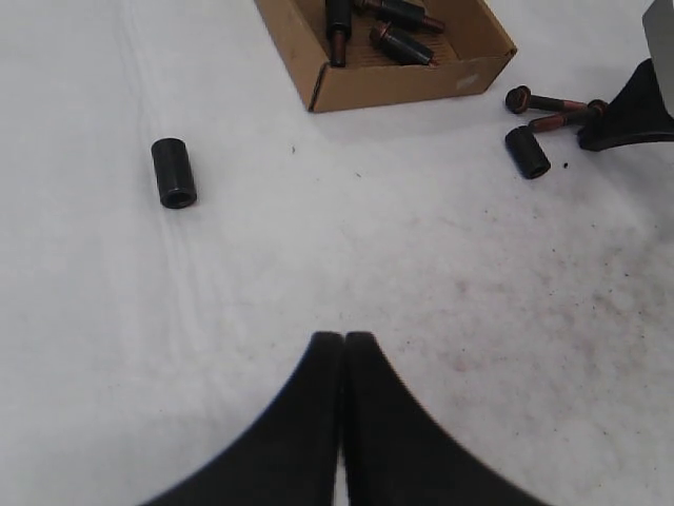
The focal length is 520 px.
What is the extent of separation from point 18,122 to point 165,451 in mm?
182

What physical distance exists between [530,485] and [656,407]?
10.0 centimetres

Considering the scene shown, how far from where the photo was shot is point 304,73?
323 millimetres

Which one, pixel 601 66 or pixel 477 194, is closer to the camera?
pixel 477 194

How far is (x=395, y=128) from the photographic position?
34.9 cm

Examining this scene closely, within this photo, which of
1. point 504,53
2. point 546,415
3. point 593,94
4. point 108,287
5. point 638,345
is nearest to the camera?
point 108,287

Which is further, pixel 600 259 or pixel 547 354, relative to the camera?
pixel 600 259

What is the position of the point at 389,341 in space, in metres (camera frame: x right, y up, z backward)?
(0.026, -0.057, -0.266)

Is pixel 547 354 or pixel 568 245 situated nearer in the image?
pixel 547 354

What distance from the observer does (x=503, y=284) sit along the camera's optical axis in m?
0.306

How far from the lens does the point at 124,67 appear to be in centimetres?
30.8

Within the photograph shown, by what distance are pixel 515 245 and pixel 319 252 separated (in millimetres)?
129

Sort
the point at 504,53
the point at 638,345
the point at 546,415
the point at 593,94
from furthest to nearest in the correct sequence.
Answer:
the point at 593,94 → the point at 504,53 → the point at 638,345 → the point at 546,415

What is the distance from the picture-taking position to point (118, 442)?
0.683 feet

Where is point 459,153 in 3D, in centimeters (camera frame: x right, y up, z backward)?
(8.3, 5.2, -35.5)

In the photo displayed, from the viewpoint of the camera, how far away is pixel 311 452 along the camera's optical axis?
7.0 centimetres

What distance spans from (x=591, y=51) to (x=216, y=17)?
33.4cm

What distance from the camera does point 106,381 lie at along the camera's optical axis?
21.8 cm

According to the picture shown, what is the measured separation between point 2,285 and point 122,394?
71 millimetres

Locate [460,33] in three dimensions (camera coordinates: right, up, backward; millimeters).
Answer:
(95, 152, -403)

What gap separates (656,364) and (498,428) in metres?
0.120

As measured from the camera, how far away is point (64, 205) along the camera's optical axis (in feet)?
0.831

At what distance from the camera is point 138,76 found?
30.7 cm
